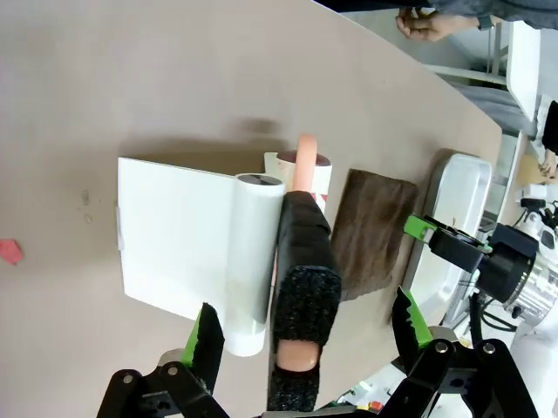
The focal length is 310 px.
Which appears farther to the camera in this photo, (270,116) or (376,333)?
(376,333)

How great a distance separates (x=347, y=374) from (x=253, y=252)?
49.0 centimetres

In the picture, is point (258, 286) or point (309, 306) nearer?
point (309, 306)

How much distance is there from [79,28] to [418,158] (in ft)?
1.381

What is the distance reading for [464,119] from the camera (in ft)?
1.587

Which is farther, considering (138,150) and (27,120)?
(138,150)

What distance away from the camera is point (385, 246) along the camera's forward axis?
1.352 feet

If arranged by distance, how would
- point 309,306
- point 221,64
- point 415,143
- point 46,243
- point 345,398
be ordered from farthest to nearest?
point 345,398 > point 415,143 > point 221,64 > point 46,243 > point 309,306

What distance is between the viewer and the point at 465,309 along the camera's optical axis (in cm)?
195.8

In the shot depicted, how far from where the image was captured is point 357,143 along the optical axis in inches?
12.54

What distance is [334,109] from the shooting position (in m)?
0.280

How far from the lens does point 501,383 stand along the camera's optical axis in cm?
6.9

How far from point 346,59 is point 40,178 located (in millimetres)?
269

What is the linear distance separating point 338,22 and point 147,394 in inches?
11.88

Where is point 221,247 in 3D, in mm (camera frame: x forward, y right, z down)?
(173, -36, 12)

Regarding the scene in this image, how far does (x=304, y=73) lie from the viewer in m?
0.244

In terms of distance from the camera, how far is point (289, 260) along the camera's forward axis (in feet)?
0.321

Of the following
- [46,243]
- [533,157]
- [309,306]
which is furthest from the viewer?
[533,157]

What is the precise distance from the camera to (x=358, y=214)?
0.350 m

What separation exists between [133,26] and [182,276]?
16.1 centimetres

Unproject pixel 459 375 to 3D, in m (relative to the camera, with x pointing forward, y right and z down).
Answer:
(0.085, 0.058, 0.050)

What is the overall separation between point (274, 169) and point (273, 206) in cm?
8.5

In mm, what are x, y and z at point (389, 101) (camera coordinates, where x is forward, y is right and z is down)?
(328, 118, -142)
